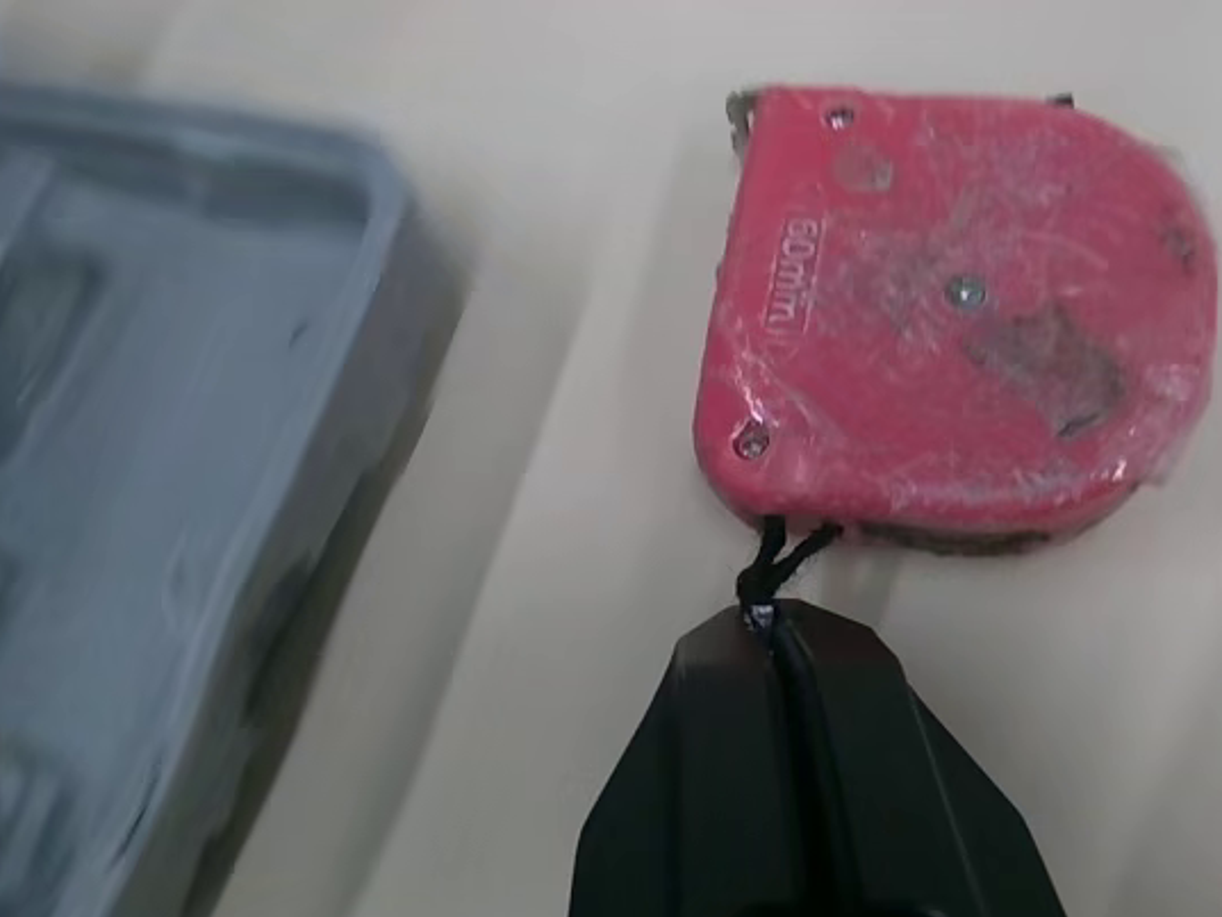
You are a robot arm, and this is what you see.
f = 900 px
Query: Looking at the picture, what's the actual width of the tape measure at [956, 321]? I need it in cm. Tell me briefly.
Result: The real width of the tape measure at [956, 321] is roughly 5.5cm.
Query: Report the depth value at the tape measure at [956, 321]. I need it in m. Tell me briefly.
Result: From the lens, the tape measure at [956, 321] is about 0.099m away.
